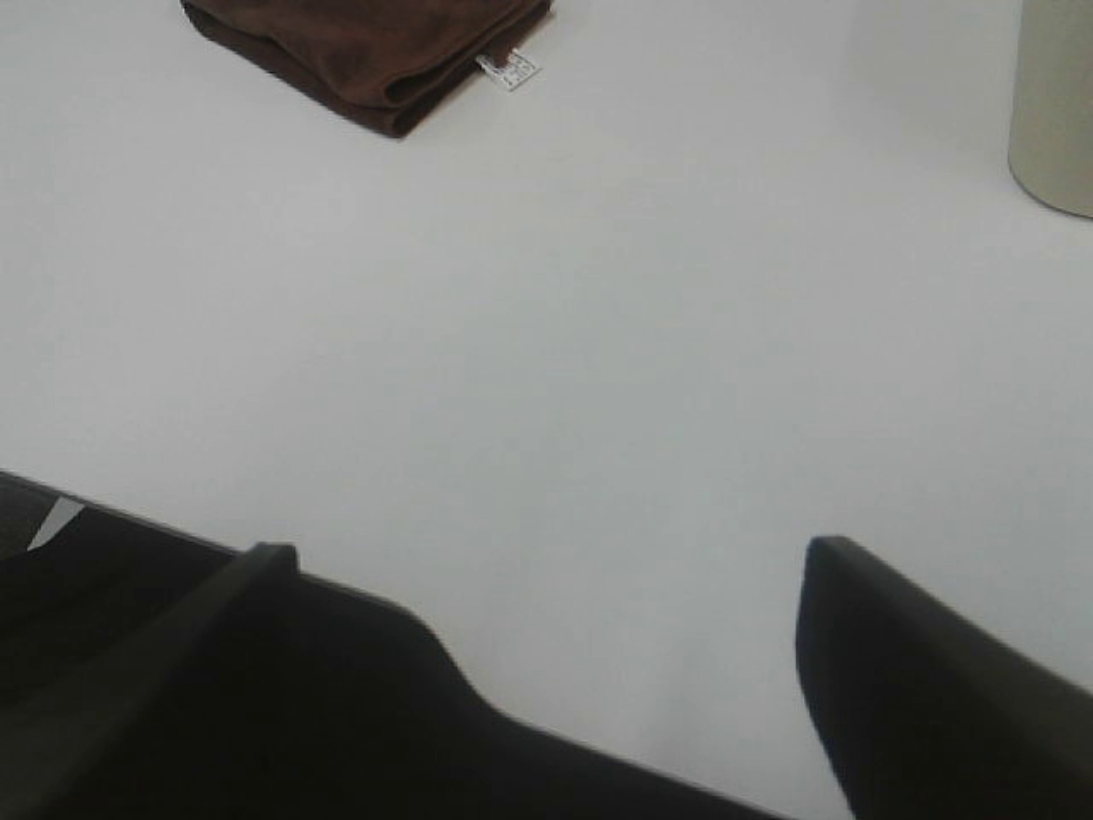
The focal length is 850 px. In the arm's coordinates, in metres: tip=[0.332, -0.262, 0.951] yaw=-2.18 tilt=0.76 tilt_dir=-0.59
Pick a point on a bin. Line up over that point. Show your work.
Bin: pixel (1057, 122)
Where the gripper would land: (540, 688)
Gap right in the picture ~ 0.232 m
Gap up in the picture ~ 0.240 m
Picture right, in the arm's axes = (cos(yaw), sin(yaw)) = (cos(-2.18), sin(-2.18)) = (-0.572, -0.820)
Picture up, in the arm's axes = (-sin(yaw), cos(yaw)) = (0.820, -0.572)
Move = gap right * picture right + gap up * picture up = 0.232 * (-0.572, -0.820) + 0.240 * (0.820, -0.572) = (0.064, -0.328) m
New position = tip + move = (0.332, -0.262) + (0.064, -0.328) = (0.396, -0.590) m
Distance to move = sqrt(0.064**2 + (-0.328)**2) = 0.334 m
Lined up already (within 0.02 m)? 0.334 >= 0.02, so no
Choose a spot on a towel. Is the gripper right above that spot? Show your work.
Towel: pixel (368, 48)
Where the gripper would land: (540, 688)
Gap right in the picture ~ -0.098 m
Gap up in the picture ~ 0.341 m
Picture right, in the arm's axes = (cos(yaw), sin(yaw)) = (cos(-2.18), sin(-2.18)) = (-0.572, -0.820)
Picture up, in the arm's axes = (-sin(yaw), cos(yaw)) = (0.820, -0.572)
Move = gap right * picture right + gap up * picture up = -0.098 * (-0.572, -0.820) + 0.341 * (0.820, -0.572) = (0.336, -0.115) m
New position = tip + move = (0.332, -0.262) + (0.336, -0.115) = (0.668, -0.377) m
Distance to move = sqrt(0.336**2 + (-0.115)**2) = 0.355 m
Lined up (within 0.02 m)? 0.355 >= 0.02, so no
